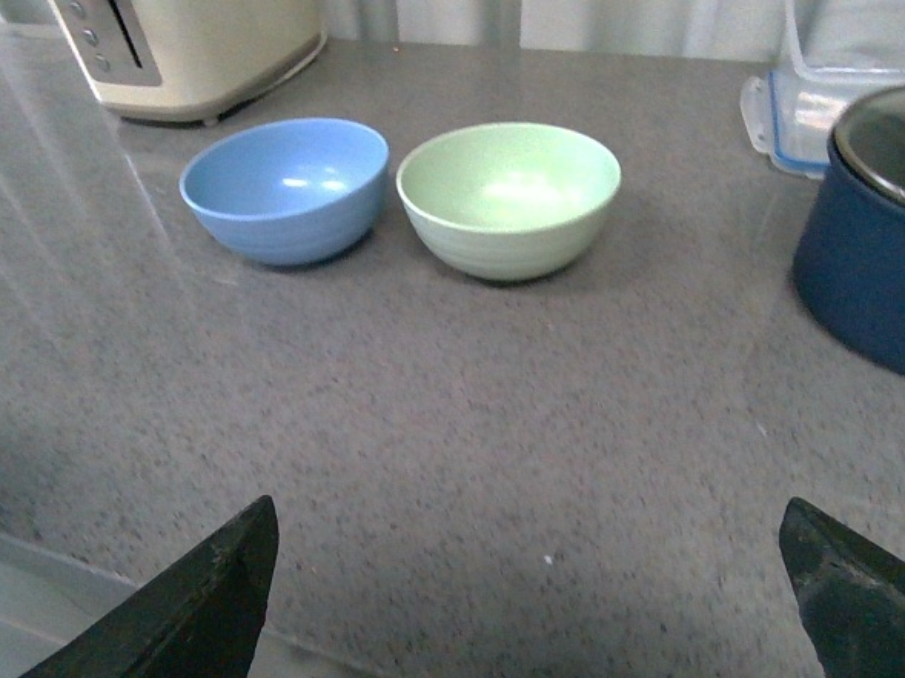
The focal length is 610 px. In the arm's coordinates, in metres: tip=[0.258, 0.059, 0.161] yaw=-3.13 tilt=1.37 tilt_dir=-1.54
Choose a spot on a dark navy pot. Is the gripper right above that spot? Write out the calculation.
Dark navy pot: pixel (876, 254)
Going straight down, the gripper lands: below the image
Gap right in the image ≈ 0.178 m
Gap up in the image ≈ 0.193 m
Image right, in the arm's axes = (cos(yaw), sin(yaw)) = (cos(-3.13), sin(-3.13)) = (-1.000, -0.012)
Image up, in the arm's axes = (-sin(yaw), cos(yaw)) = (0.012, -1.000)
Move = gap right × image right + gap up × image up = 0.178 × (-1.000, -0.012) + 0.193 × (0.012, -1.000) = (-0.176, -0.195) m
Target = tip + move = (0.258, 0.059) + (-0.176, -0.195) = (0.082, -0.136) m
Distance to move = √((-0.176)² + (-0.195)²) = 0.263 m
Lined up (within 0.02 m)? 0.263 ≥ 0.02, so no
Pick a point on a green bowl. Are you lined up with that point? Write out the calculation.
Green bowl: pixel (504, 200)
Going straight down, the gripper lands: below the image
Gap right in the image ≈ 0.007 m
Gap up in the image ≈ 0.342 m
Image right, in the arm's axes = (cos(yaw), sin(yaw)) = (cos(-3.13), sin(-3.13)) = (-1.000, -0.012)
Image up, in the arm's axes = (-sin(yaw), cos(yaw)) = (0.012, -1.000)
Move = gap right × image right + gap up × image up = 0.007 × (-1.000, -0.012) + 0.342 × (0.012, -1.000) = (-0.003, -0.342) m
Target = tip + move = (0.258, 0.059) + (-0.003, -0.342) = (0.255, -0.283) m
Distance to move = √((-0.003)² + (-0.342)²) = 0.342 m
Lined up (within 0.02 m)? 0.342 ≥ 0.02, so no
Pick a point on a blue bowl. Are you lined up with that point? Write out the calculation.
Blue bowl: pixel (286, 192)
Going straight down, the gripper lands: below the image
Gap right in the image ≈ -0.151 m
Gap up in the image ≈ 0.361 m
Image right, in the arm's axes = (cos(yaw), sin(yaw)) = (cos(-3.13), sin(-3.13)) = (-1.000, -0.012)
Image up, in the arm's axes = (-sin(yaw), cos(yaw)) = (0.012, -1.000)
Move = gap right × image right + gap up × image up = -0.151 × (-1.000, -0.012) + 0.361 × (0.012, -1.000) = (0.155, -0.359) m
Target = tip + move = (0.258, 0.059) + (0.155, -0.359) = (0.413, -0.300) m
Distance to move = √(0.155² + (-0.359)²) = 0.391 m
Lined up (within 0.02 m)? 0.391 ≥ 0.02, so no
